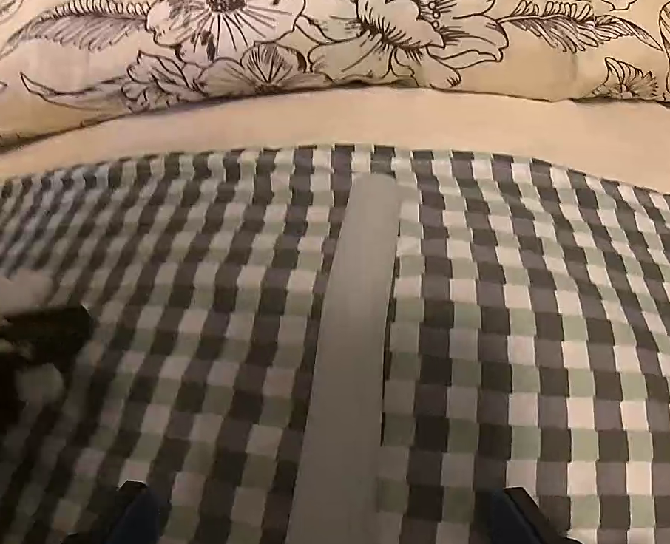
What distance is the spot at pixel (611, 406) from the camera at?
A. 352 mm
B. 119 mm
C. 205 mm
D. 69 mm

B

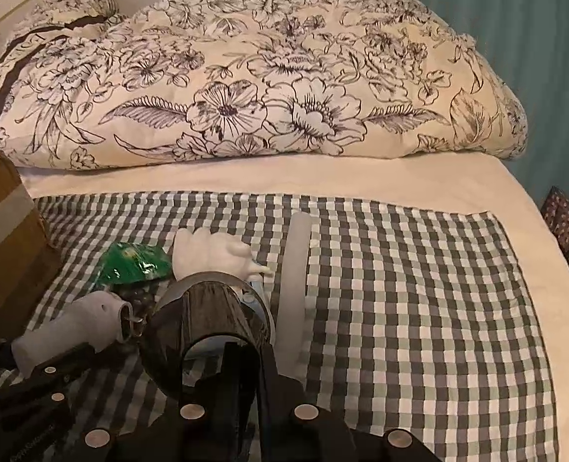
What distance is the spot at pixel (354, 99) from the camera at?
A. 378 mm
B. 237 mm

A

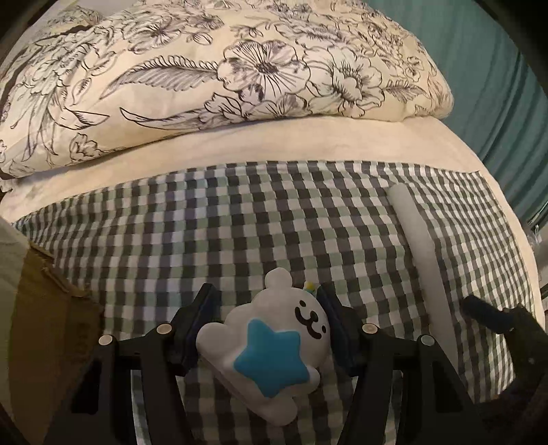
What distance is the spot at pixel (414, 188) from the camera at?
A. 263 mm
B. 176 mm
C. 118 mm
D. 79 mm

B

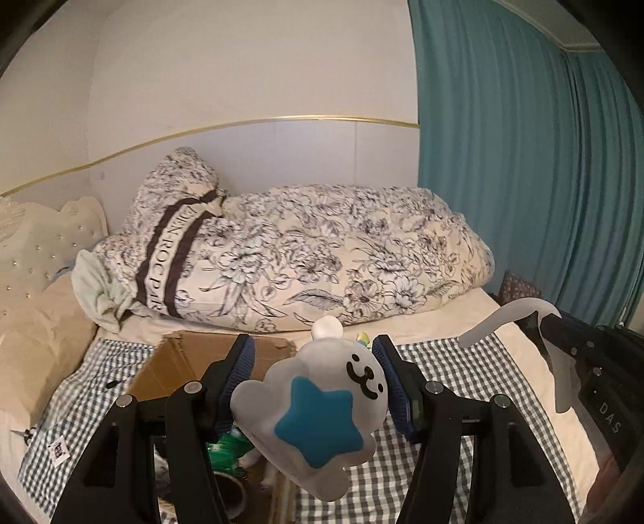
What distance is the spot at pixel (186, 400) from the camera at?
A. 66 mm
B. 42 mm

A

